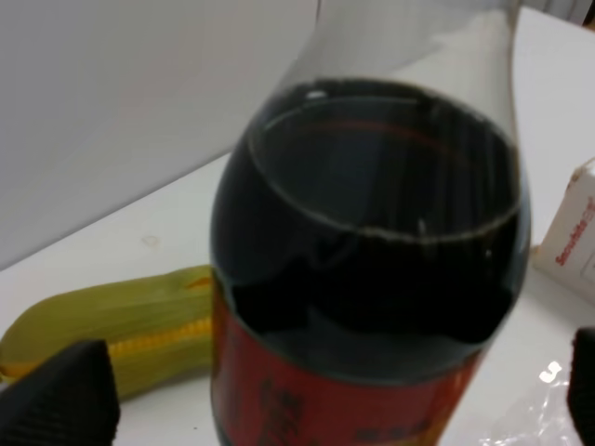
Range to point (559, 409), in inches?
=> Estimated at 9.6 in.
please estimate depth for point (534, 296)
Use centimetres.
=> The camera is 30.1 cm from point (534, 296).
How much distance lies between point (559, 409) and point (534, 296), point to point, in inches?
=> 2.8 in
